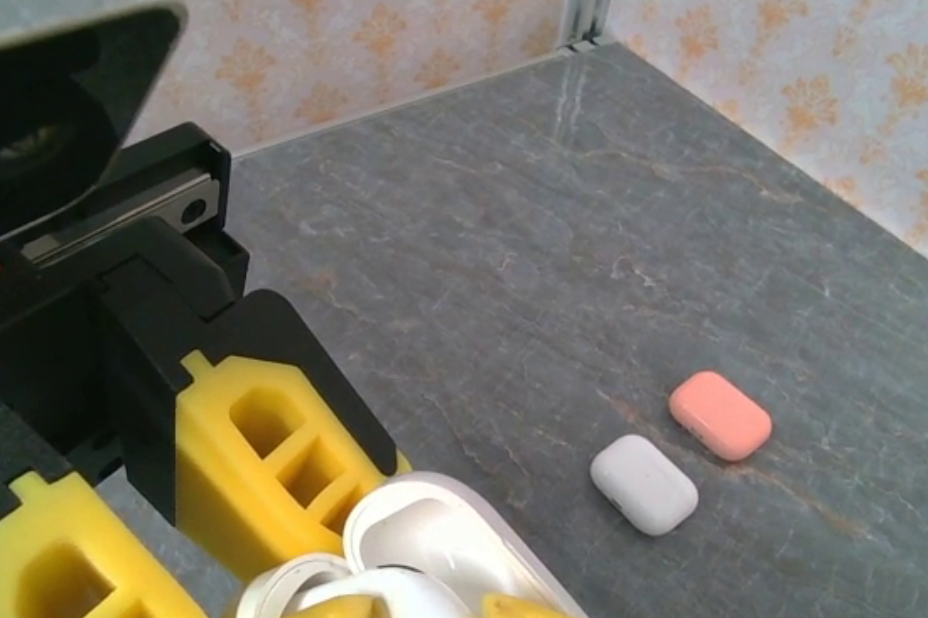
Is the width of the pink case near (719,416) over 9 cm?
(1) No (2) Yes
(1) No

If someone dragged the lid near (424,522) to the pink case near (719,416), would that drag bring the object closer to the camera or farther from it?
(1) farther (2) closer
(1) farther

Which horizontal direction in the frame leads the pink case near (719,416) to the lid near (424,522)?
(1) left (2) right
(1) left

